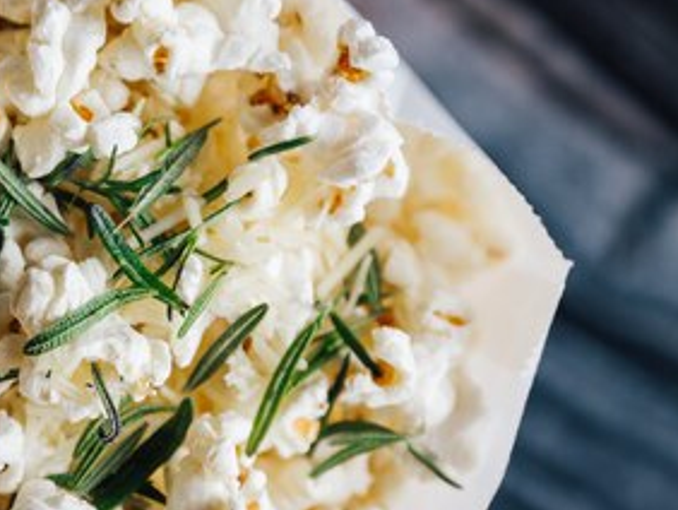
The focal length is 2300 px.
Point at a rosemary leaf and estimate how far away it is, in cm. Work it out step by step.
Location: (371, 441)
Edge pixels: (320, 436), (460, 484)
Size in pixels = √((460 - 320)² + (484 - 436)²) = 148 px
Real size ≈ 2.7 cm
Depth = focal length × real size / size in pixels = 2300 × 2.7 / 148 = 42.0 cm
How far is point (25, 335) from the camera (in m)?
0.39
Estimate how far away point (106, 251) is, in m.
0.39
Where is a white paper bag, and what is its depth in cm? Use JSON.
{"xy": [421, 503], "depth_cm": 43.0}
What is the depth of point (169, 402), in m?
0.41
